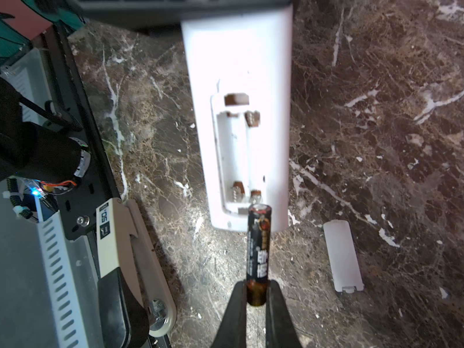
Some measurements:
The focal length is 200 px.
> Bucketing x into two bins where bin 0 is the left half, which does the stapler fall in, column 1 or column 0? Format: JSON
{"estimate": "column 0"}
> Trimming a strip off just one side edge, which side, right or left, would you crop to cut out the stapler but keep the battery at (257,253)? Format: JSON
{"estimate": "left"}
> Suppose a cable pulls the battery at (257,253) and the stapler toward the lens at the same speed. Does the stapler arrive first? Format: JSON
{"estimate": "no"}
